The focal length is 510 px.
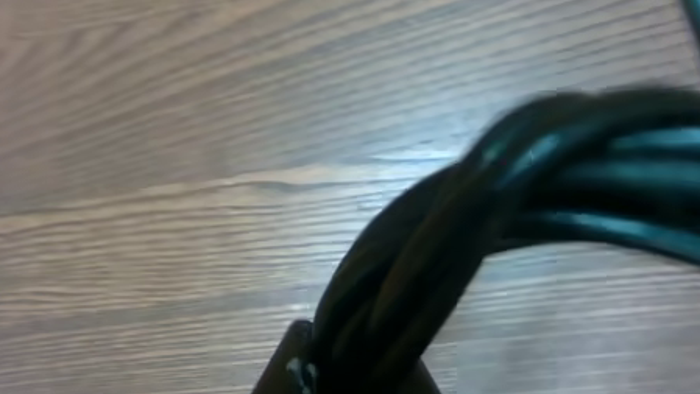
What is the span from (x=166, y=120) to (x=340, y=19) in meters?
0.13

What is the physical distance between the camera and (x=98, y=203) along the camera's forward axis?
32.9 centimetres

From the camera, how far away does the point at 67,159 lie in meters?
0.34

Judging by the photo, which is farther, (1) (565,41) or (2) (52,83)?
(2) (52,83)

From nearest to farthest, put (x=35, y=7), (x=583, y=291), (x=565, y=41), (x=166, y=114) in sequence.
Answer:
(x=583, y=291) → (x=565, y=41) → (x=166, y=114) → (x=35, y=7)

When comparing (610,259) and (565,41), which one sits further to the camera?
(565,41)

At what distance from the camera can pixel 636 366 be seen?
0.28 metres

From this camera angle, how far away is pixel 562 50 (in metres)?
0.31

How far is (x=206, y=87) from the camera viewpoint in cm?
33.1

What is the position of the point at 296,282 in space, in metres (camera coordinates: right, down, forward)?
(-0.032, 0.051, 0.306)

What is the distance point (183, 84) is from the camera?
0.33 m

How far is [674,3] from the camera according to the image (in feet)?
0.99

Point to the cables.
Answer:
(591, 164)

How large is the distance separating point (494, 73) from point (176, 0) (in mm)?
220

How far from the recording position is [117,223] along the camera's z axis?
32.6 cm

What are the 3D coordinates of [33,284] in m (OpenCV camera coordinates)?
(-0.202, 0.055, 0.327)

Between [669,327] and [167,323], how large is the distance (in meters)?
0.29

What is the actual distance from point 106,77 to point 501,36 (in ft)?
0.86
